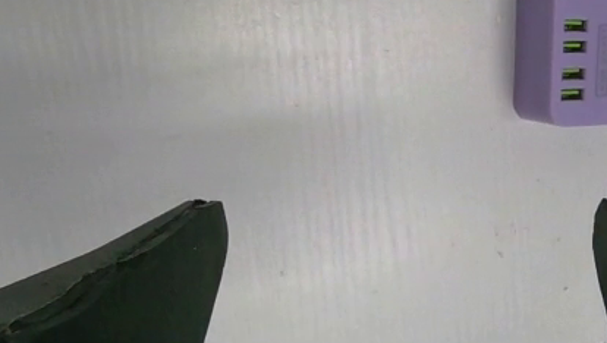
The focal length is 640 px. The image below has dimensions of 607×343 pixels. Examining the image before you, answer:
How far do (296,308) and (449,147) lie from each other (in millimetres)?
102

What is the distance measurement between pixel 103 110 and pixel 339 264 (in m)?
0.12

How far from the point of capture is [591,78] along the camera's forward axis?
27.8 centimetres

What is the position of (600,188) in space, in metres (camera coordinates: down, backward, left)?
(0.009, -0.328, -0.157)

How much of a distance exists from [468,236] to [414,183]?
4.1cm

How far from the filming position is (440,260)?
314mm

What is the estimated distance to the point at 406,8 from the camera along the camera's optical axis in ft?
0.93

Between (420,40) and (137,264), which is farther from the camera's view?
(420,40)

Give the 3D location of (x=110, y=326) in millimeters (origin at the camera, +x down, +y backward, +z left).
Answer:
(23, -104, 28)

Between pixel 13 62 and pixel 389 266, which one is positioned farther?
pixel 389 266

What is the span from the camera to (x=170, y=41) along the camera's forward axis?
0.877 feet

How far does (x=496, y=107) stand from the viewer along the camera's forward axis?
0.30 metres

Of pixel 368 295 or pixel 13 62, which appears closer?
pixel 13 62

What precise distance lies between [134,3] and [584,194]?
0.23 metres

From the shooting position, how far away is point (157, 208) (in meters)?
0.28

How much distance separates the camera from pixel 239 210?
0.940ft

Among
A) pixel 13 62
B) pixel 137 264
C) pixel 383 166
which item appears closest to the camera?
pixel 137 264

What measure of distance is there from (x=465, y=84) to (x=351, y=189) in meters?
0.07

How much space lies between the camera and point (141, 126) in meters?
0.27

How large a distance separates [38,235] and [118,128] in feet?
0.17

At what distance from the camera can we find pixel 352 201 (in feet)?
0.98

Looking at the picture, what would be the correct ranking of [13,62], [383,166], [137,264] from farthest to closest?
[383,166] → [13,62] → [137,264]

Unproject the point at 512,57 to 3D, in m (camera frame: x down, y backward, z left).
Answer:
(-0.056, -0.301, -0.100)
